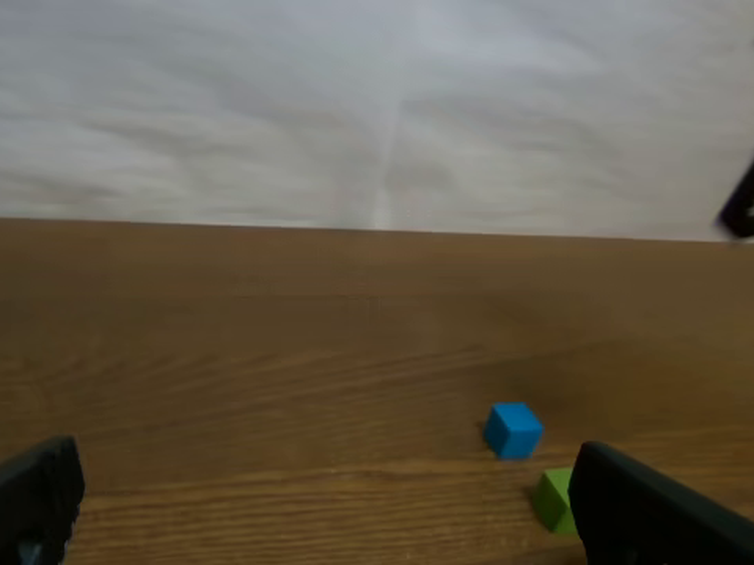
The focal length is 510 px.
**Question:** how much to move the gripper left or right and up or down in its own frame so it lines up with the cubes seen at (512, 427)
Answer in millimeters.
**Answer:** The gripper should go 120 mm right and 171 mm down.

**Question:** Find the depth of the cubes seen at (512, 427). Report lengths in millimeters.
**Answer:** Roughly 351 mm.

